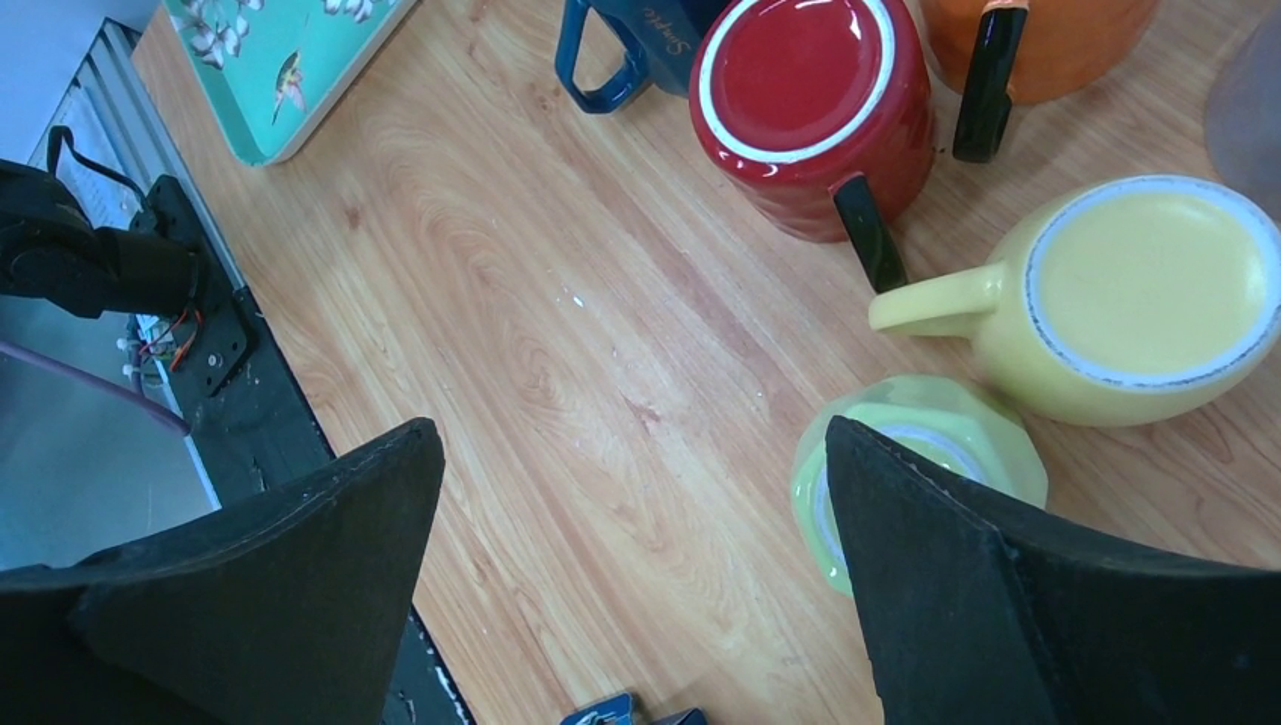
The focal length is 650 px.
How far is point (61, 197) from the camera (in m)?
0.433
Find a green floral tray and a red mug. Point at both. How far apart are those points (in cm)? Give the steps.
Green floral tray: pixel (278, 52), depth ≈ 49.4 cm
Red mug: pixel (811, 114), depth ≈ 22.5 cm
Difference across the image ≈ 36.8 cm
Depth difference = 49.4 - 22.5 = 26.9 cm
Distance = sqrt(difference across the image^2 + depth difference^2) = sqrt(36.8^2 + 26.9^2) = 45.6 cm
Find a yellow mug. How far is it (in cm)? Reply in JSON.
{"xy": [1114, 313], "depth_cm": 16.9}
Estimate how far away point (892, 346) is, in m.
0.288
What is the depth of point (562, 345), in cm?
36.7
